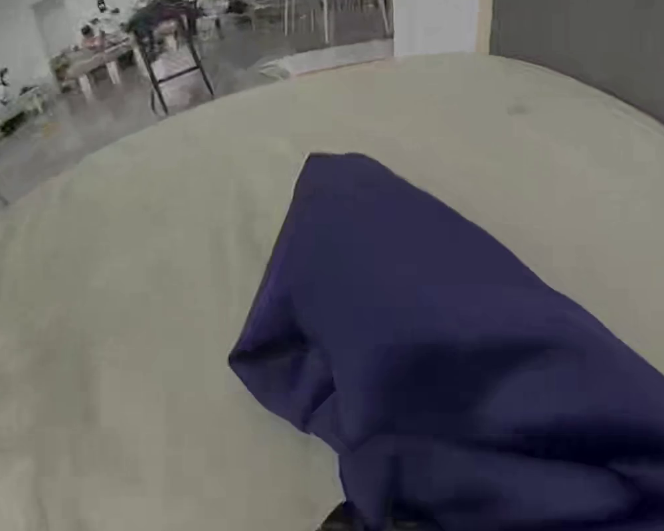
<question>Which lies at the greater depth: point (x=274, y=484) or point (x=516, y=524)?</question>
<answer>Point (x=274, y=484).</answer>
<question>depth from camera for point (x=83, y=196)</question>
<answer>38.1cm.</answer>
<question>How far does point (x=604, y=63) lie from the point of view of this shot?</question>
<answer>44.9cm.</answer>
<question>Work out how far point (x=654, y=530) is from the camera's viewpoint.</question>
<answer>6.3cm.</answer>
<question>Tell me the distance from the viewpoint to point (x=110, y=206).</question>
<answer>34.0cm.</answer>
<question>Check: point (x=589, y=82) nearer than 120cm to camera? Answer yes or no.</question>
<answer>Yes.</answer>
